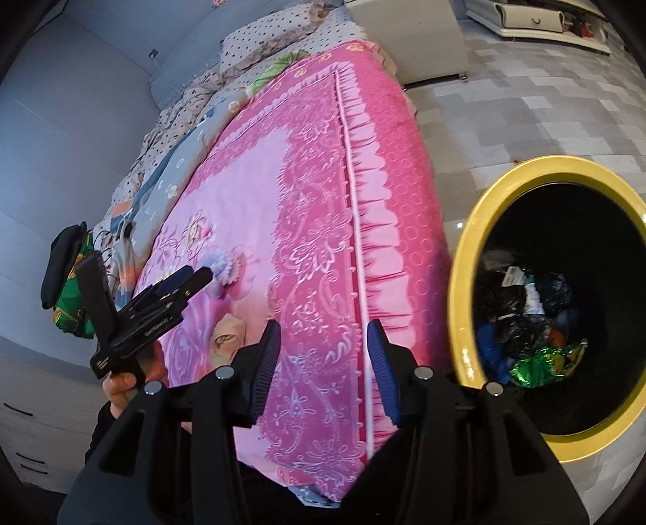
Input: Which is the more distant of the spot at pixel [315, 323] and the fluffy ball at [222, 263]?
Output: fluffy ball at [222, 263]
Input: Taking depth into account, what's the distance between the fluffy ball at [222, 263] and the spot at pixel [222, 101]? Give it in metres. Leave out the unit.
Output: 0.813
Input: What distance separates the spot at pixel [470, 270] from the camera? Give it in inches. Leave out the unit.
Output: 6.7
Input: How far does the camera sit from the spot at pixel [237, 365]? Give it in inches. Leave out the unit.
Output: 3.4
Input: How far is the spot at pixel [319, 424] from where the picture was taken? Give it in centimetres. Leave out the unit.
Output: 20.0
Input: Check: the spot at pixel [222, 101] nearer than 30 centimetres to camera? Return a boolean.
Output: false
